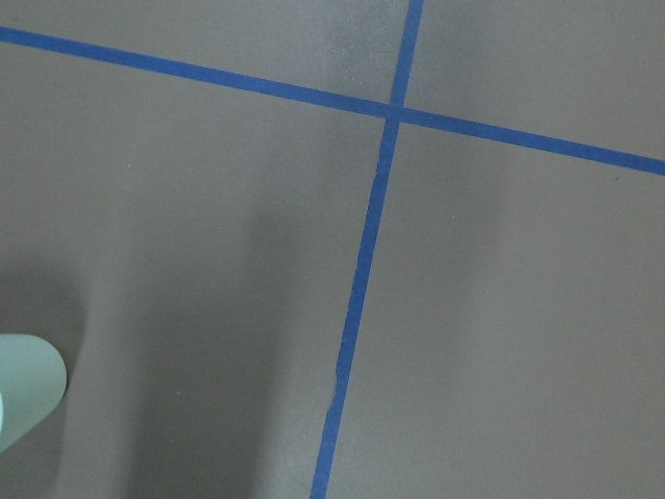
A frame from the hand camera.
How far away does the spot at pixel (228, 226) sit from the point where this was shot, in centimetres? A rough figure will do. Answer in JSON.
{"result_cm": 32}

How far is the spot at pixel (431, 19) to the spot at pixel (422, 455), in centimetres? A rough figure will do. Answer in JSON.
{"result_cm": 30}

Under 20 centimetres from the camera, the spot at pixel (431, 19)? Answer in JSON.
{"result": false}

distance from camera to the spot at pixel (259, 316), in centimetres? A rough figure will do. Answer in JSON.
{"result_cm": 32}

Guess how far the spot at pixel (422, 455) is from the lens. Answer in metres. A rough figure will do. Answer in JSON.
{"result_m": 0.32}

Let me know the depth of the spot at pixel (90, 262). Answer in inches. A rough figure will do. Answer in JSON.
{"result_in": 13}

